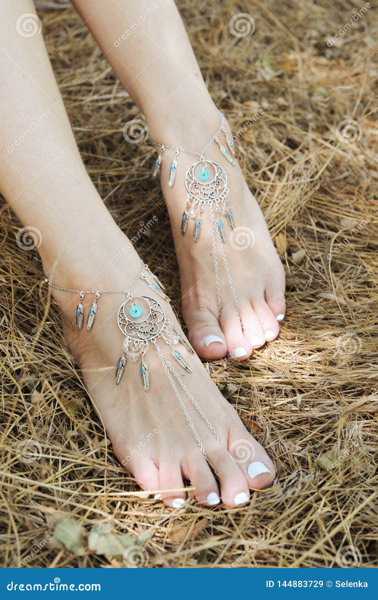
Operator: How wide does the circular filigree medallion @ (143, 320) measure?
Robot: 2.9 cm, roughly.
Operator: How wide is the silver feather charm @ (92, 313) where the fingers would close on it?
Robot: 0.4 cm, roughly.
Operator: how big is the silver feather charm @ (92, 313) lengthwise
Robot: It measures roughly 2.4 cm.
Operator: dist the silver feather charm @ (92, 313) to the circular filigree medallion @ (143, 320)?
Robot: They're about 3.1 cm apart.
Operator: From where this photo was taken, how far away is the circular filigree medallion @ (143, 320)?
Robot: Somewhere near 47.3 cm.
